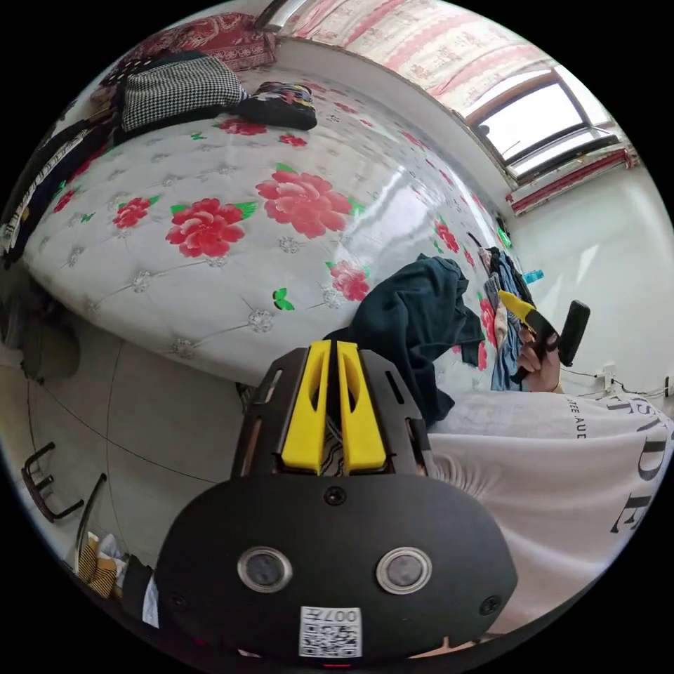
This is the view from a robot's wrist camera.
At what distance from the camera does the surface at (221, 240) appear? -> approx. 9.3 inches
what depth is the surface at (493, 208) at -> approx. 52.3 inches
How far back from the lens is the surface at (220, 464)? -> approx. 29.5 inches
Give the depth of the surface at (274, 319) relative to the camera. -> approx. 9.9 inches
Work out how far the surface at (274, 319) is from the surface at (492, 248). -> approx. 43.0 inches
